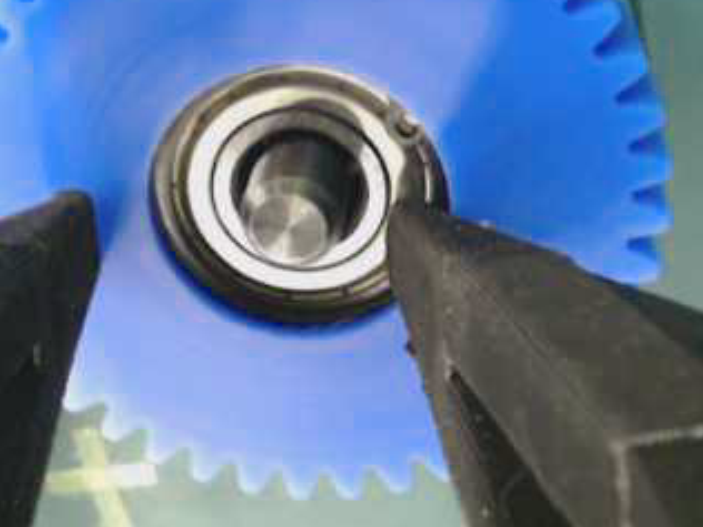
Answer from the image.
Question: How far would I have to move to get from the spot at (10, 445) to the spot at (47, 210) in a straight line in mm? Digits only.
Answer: 27

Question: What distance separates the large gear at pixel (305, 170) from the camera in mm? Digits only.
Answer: 159

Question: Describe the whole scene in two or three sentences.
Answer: A large blue toothed gear with a round metal bearing at its centre fills most of the view, and a shiny metal shaft can be seen through the bearing's hole. Two black gripper fingers reach in from the left and right over the gear. Beneath it is a greenish-grey surface with a pale cross-shaped marking at the lower left.

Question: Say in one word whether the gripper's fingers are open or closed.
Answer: Open

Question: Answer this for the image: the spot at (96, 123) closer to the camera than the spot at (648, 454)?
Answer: No.

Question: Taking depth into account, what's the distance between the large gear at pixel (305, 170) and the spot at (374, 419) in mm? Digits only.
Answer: 36

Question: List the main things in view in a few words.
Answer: Blue gear, metal bearing, metal shaft, black gripper fingers, light tape cross

